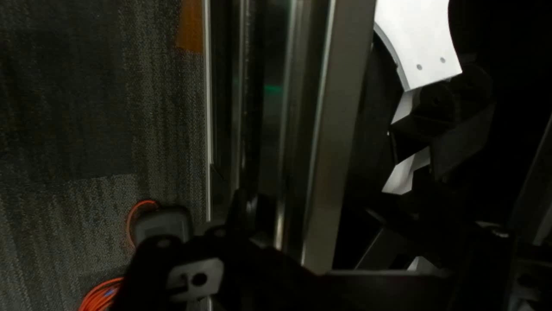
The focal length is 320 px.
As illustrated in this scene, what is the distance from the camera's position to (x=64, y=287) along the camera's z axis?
2.860 feet

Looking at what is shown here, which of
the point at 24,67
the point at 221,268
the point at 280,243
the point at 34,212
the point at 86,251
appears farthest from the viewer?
the point at 86,251

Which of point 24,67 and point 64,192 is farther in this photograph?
point 64,192

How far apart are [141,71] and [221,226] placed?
761mm

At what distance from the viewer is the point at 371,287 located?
91 millimetres

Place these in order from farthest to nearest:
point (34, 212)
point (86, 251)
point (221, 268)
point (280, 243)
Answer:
point (86, 251) → point (34, 212) → point (280, 243) → point (221, 268)

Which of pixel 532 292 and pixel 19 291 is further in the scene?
pixel 19 291

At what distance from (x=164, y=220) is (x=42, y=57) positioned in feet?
1.598

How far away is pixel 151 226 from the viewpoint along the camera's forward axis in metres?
0.886

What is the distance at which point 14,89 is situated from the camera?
0.668 m

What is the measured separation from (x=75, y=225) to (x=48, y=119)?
0.287 meters

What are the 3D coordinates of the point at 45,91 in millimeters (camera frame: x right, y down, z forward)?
(-509, -145, 695)

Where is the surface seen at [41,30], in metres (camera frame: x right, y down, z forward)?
(-0.486, -0.263, 0.653)

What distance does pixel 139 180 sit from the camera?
86.5 centimetres

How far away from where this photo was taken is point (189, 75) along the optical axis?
82.4 cm

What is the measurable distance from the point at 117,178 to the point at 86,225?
15.3 cm

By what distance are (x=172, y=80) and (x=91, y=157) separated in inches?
10.92

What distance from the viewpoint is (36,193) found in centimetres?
75.9

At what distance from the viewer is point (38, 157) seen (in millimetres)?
735

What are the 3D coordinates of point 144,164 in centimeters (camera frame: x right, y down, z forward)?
(-35.9, 1.9, 85.8)

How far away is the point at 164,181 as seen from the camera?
2.943 ft

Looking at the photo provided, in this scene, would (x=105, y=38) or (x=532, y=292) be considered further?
(x=105, y=38)

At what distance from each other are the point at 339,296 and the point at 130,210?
918mm
